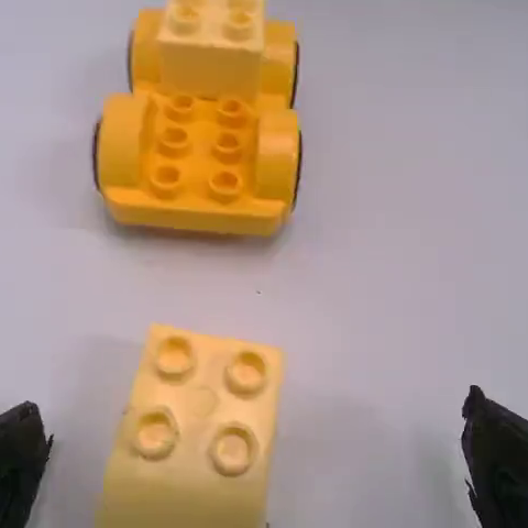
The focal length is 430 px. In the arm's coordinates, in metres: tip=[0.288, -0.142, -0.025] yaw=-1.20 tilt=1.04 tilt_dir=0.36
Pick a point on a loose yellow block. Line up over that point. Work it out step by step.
Loose yellow block: at (198, 422)
Spot straight below the gripper: (255, 424)
Offset right in the picture ≈ -0.011 m
Offset up in the picture ≈ -0.002 m
Picture right, in the arm's axes = (cos(yaw), sin(yaw)) = (cos(-1.20), sin(-1.20)) = (0.362, -0.932)
Picture up, in the arm's axes = (-sin(yaw), cos(yaw)) = (0.932, 0.362)
Move = offset right × picture right + offset up × picture up = -0.011 × (0.362, -0.932) + (-0.002) × (0.932, 0.362) = (-0.006, 0.010) m
Goal = tip + move = (0.288, -0.142) + (-0.006, 0.010) = (0.282, -0.132) m
Distance to move = √((-0.006)² + 0.010²) = 0.012 m
Already lined up (within 0.02 m)? 0.012 < 0.02, so yes
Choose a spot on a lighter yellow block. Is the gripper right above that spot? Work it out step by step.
Lighter yellow block: at (209, 68)
Spot straight below the gripper: (255, 424)
Offset right in the picture ≈ -0.014 m
Offset up in the picture ≈ 0.102 m
Picture right, in the arm's axes = (cos(yaw), sin(yaw)) = (cos(-1.20), sin(-1.20)) = (0.362, -0.932)
Picture up, in the arm's axes = (-sin(yaw), cos(yaw)) = (0.932, 0.362)
Move = offset right × picture right + offset up × picture up = -0.014 × (0.362, -0.932) + 0.102 × (0.932, 0.362) = (0.090, 0.050) m
Goal = tip + move = (0.288, -0.142) + (0.090, 0.050) = (0.378, -0.092) m
Distance to move = √(0.090² + 0.050²) = 0.103 m
Lined up (within 0.02 m)? 0.103 ≥ 0.02, so no
